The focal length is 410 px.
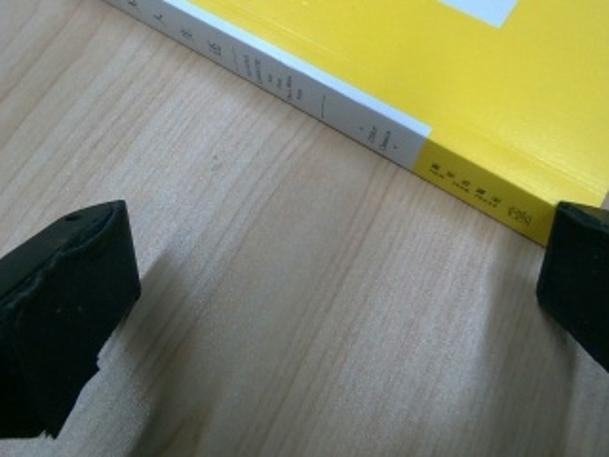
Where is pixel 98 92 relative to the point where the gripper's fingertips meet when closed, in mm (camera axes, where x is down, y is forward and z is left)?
(-41, 7, 70)

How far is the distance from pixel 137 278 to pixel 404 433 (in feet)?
0.22

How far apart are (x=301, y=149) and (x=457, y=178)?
41mm

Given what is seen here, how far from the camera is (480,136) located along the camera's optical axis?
0.10 metres

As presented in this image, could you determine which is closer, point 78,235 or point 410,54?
point 78,235

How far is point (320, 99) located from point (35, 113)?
8.0 cm

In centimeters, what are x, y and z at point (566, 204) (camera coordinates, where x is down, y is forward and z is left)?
(-0.5, 7.9, -5.1)

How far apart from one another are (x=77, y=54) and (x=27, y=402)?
0.11 meters

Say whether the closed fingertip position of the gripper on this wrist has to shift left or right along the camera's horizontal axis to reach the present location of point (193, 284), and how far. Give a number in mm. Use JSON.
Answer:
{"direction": "left", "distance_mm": 37}

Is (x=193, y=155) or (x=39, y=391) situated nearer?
(x=39, y=391)

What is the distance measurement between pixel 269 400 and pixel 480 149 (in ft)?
0.24

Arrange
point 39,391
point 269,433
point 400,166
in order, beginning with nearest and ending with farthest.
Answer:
point 39,391, point 269,433, point 400,166

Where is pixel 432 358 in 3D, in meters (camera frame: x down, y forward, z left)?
(0.029, 0.091, -0.028)

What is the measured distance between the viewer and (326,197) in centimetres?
10.6

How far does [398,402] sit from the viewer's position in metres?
0.09

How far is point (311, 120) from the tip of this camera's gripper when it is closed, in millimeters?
33

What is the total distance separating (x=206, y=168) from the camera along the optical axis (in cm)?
10.9

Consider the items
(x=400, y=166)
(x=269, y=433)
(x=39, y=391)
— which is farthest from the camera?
(x=400, y=166)

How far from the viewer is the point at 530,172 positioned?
9.4 centimetres

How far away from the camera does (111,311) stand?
0.246ft

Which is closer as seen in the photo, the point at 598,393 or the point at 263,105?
the point at 598,393

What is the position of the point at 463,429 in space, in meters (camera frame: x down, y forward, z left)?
(0.042, 0.085, -0.033)

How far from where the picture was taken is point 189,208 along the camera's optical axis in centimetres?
10.5

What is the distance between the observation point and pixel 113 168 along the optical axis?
0.358 ft

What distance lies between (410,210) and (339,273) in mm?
25

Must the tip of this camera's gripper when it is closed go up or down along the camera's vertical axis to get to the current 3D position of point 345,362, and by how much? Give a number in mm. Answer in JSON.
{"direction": "down", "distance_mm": 27}

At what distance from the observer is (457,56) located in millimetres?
105
